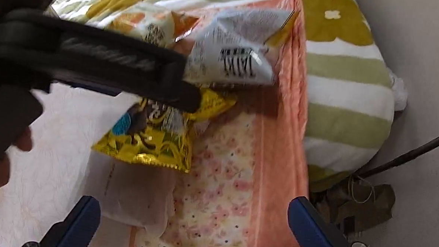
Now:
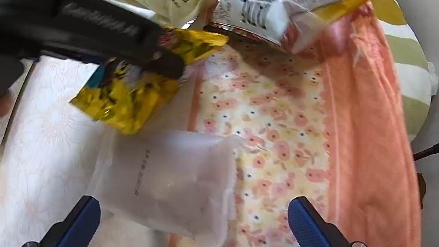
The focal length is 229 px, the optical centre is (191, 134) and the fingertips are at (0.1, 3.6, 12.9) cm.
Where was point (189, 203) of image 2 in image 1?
[141, 203]
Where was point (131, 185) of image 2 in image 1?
[102, 189]
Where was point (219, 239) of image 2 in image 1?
[162, 230]
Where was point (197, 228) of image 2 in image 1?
[146, 221]
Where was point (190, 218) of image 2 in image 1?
[142, 213]
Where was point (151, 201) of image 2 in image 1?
[116, 200]
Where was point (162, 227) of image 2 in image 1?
[124, 221]
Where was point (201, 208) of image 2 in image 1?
[148, 206]
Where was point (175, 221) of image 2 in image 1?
[131, 216]
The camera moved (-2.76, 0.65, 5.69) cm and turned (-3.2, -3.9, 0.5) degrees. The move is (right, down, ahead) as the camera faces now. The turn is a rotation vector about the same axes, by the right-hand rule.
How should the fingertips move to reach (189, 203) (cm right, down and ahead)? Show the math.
In image 1: (141, 203)
Lens distortion: small
With the camera's turn undone = (141, 203) rotated by (3.2, 3.9, -0.5) degrees = (158, 189)
Shift in x = 158 - 189 = -31 px
Pixels from centre = 158 - 191 = -33 px
Depth = (focal length * move right - pixels from centre * move ahead) / shift = (229 * (-2.76) - (-33) * 5.69) / (-31) = (-632.04 - (-187.77)) / (-31) = -444.27 / (-31) = 14.3 cm
Right of the camera = (x - centre x) * depth / focal length = (189 - 191) * 14.3 / 229 = -0.1 cm
Down from the camera = (y - centre y) * depth / focal length = (203 - 134) * 14.3 / 229 = 4.3 cm
Offset = (right, down, depth) - fingertips = (-0.1, 4.3, 14.3) - (0.1, 3.6, 12.9) = (-0.2, 0.7, 1.4) cm
Between the fingers? maybe
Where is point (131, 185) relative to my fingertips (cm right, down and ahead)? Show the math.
In image 1: (102, 189)
Lens distortion: too large to triangulate
Estimated depth ≈ 14.4 cm
Right of the camera ≈ -4.0 cm
Down from the camera ≈ 3.3 cm
Offset = (right, down, depth) - fingertips = (-4.0, 3.3, 14.4) - (0.1, 3.6, 12.9) = (-4.1, -0.3, 1.5) cm
Between the fingers? no
